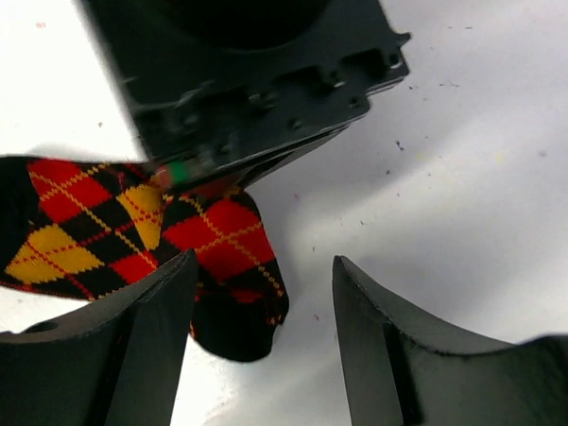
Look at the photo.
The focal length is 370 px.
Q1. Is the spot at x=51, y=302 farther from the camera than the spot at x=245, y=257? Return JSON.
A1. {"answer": true}

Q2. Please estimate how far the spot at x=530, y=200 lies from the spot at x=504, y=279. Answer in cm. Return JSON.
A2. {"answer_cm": 4.4}

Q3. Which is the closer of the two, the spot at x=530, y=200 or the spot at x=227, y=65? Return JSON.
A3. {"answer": "spot at x=227, y=65"}

